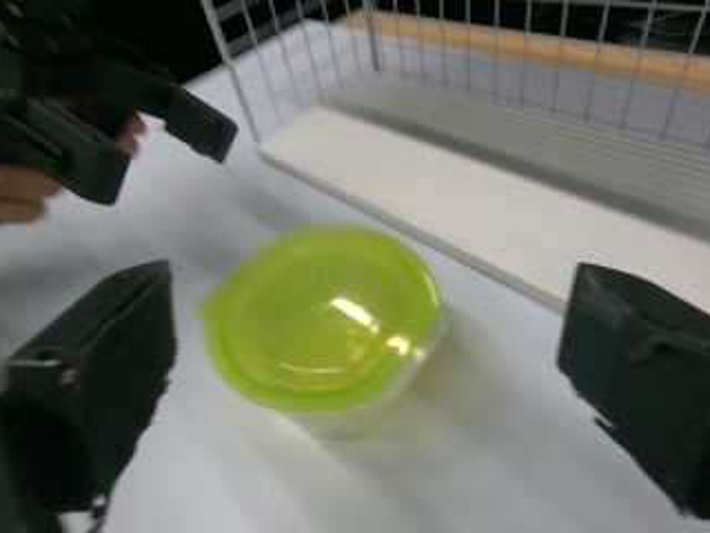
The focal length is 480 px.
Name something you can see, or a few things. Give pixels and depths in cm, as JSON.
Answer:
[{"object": "container", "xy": [327, 318], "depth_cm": 23.3}]

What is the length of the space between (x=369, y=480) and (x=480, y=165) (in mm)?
225

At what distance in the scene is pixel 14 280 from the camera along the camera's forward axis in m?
0.37

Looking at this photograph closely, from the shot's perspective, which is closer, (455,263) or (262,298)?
(262,298)

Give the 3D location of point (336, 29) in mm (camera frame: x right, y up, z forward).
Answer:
(-25, 308, 626)

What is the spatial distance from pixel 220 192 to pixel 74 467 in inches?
14.37

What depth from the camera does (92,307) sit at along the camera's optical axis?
0.07m

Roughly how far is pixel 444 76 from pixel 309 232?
277mm

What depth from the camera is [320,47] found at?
0.59m

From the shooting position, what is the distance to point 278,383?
196mm

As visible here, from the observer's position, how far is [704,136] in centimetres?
33.3

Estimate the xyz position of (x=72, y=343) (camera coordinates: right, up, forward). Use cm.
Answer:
(-3.8, -1.0, 6.2)

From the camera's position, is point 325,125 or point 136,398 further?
point 325,125

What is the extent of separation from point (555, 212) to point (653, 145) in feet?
0.29

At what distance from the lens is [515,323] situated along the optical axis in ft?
0.88

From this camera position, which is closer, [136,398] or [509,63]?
[136,398]

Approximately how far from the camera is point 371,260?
9.22 inches

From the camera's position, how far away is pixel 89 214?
422mm
